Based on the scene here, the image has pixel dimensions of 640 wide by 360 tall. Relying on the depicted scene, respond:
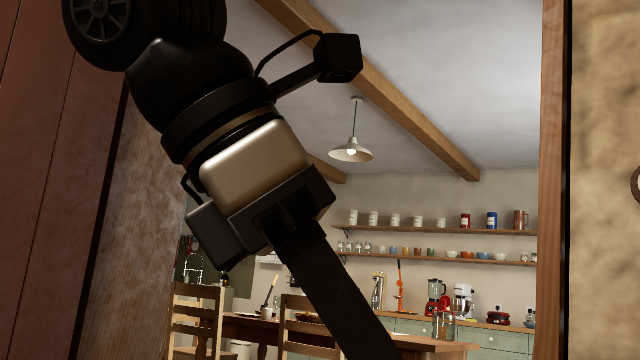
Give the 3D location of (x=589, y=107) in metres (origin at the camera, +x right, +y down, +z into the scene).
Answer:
(0.444, -0.119, 0.901)

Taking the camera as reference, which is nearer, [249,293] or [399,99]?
[399,99]

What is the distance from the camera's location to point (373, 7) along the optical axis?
287.3 centimetres

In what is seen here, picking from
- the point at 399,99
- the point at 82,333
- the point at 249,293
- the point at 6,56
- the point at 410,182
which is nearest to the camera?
the point at 6,56

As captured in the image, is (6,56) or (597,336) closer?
(597,336)

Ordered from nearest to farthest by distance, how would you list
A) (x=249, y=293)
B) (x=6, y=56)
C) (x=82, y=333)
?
(x=6, y=56) < (x=82, y=333) < (x=249, y=293)

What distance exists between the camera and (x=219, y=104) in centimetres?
27.9

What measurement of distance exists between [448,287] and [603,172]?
16.327 feet

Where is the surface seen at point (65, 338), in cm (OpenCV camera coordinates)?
(-59.9, 37.3, 128.6)

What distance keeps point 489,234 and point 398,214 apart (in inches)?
38.53

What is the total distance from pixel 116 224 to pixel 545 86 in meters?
1.098

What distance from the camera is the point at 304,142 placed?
17.999 ft

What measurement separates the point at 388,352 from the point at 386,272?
5853 mm

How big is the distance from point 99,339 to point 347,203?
5.161 m

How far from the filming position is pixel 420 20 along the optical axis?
2.952m

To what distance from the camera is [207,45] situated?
297 mm

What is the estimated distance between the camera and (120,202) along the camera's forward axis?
146.5 centimetres

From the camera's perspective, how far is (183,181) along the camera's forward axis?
12.04 inches

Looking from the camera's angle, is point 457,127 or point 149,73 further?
point 457,127

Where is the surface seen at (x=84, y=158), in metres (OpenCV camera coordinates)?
(-0.576, -0.053, 1.338)

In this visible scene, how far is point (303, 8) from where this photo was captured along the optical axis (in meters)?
2.829

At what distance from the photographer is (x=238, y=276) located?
23.066 ft

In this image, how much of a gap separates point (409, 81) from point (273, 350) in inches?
158.91
